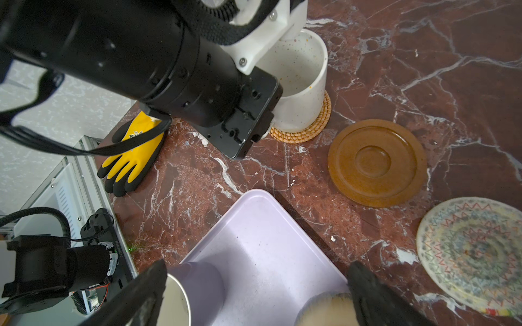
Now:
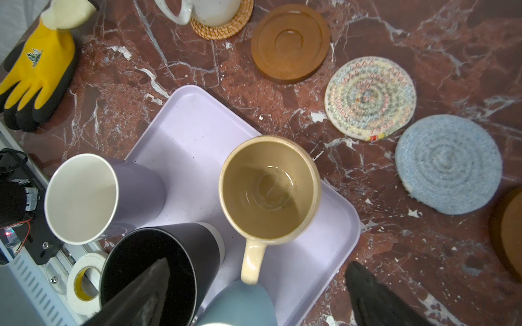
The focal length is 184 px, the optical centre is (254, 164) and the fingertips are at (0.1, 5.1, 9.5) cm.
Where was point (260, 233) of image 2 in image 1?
out of view
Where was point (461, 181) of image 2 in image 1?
out of view
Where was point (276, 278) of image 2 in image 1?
out of view
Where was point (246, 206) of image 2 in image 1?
out of view
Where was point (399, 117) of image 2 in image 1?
out of view
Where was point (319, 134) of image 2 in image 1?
[408, 280]
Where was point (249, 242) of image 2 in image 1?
out of view
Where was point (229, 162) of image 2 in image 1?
out of view
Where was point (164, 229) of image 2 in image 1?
out of view
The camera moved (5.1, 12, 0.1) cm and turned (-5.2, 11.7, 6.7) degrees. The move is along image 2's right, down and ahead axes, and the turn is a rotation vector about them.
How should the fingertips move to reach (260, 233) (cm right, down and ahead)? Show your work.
Match in image 1: out of view, so can't triangulate
Estimated depth ~ 16.1 cm
Right of the camera ~ 0.5 cm
Down from the camera ~ 5.6 cm
Offset = (right, down, depth) - fingertips = (0.5, 5.6, 16.1) - (0.1, 5.1, 9.5) = (0.4, 0.5, 6.6) cm
Would the fingertips close on that exact spot? no
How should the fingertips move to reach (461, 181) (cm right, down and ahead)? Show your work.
Match in image 1: out of view, so can't triangulate
Estimated depth ~ 20.8 cm
Right of the camera ~ 23.5 cm
Down from the camera ~ 1.8 cm
Offset = (right, down, depth) - fingertips = (23.5, 1.8, 20.8) - (0.1, 5.1, 9.5) = (23.4, -3.3, 11.3) cm
Would the fingertips close on that exact spot? no
